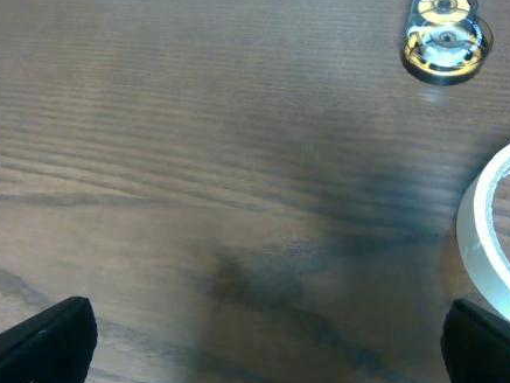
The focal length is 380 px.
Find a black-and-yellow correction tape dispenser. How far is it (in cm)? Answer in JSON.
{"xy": [451, 37], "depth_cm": 21.2}
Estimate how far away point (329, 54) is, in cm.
23.4
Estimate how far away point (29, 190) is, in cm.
22.0
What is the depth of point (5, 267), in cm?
20.0
